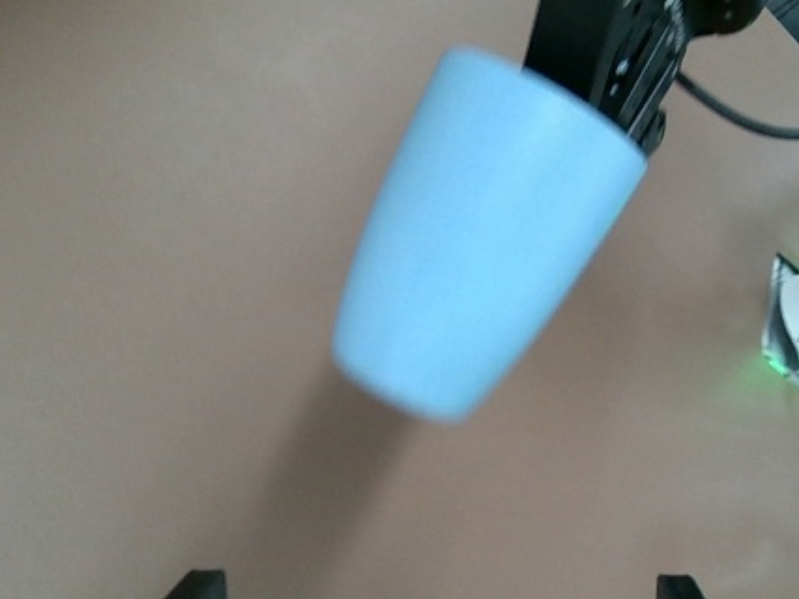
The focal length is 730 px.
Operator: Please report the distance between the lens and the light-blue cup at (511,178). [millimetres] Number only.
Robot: 266
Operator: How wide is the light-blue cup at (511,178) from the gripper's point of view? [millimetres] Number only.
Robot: 84
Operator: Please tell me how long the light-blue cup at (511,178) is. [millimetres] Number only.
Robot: 136
